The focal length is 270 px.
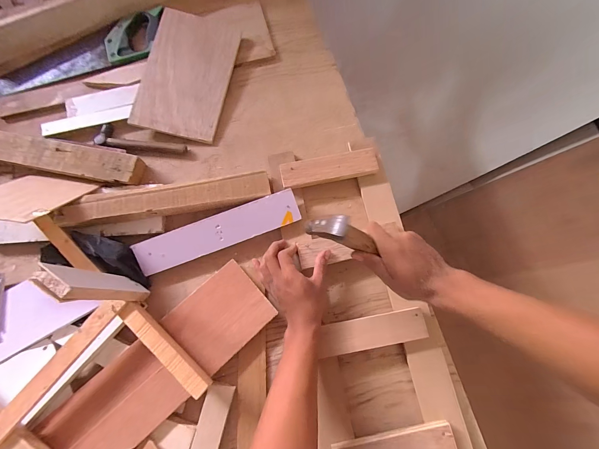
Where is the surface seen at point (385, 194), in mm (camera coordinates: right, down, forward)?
(169, -58, 539)

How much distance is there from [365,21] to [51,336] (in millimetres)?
1429

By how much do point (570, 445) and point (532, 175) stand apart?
0.886m

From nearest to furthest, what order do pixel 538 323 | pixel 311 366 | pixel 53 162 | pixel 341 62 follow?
pixel 538 323 → pixel 311 366 → pixel 53 162 → pixel 341 62

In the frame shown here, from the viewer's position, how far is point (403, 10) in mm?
1032

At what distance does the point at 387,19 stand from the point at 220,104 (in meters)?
0.908

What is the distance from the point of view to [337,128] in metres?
0.584

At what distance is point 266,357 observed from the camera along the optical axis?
0.476 metres

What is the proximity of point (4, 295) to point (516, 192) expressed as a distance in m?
1.266

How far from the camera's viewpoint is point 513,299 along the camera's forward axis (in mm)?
310

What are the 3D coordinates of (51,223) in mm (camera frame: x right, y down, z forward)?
(-435, -2, 479)

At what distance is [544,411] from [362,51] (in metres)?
1.541

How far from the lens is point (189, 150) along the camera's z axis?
573 mm

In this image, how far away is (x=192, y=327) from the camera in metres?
0.476

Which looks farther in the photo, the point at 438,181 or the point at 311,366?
the point at 438,181

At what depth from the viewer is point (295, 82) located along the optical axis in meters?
0.629

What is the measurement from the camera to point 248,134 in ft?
1.959

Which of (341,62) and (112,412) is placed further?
(341,62)

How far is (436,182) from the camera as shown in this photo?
103.9cm

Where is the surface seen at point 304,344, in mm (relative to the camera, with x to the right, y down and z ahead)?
(7, 180, 408)

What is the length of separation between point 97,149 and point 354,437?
2.308 ft

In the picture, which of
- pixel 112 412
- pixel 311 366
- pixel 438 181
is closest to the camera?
pixel 311 366
